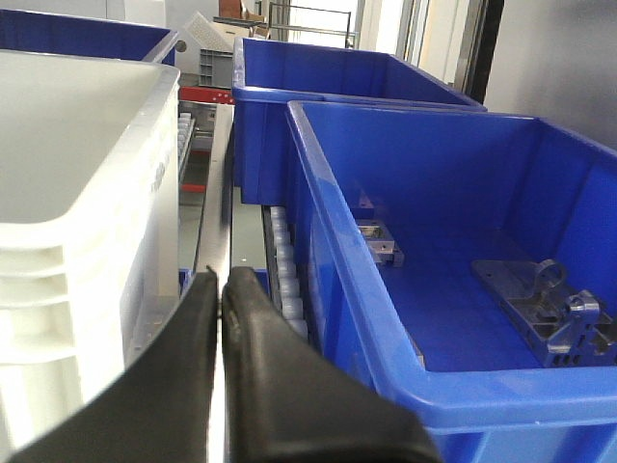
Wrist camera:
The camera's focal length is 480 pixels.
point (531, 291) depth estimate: 53.5 cm
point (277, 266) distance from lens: 58.0 cm
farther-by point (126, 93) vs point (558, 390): 19.5 cm
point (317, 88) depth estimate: 102.7 cm
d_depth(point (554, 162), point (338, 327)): 27.7 cm
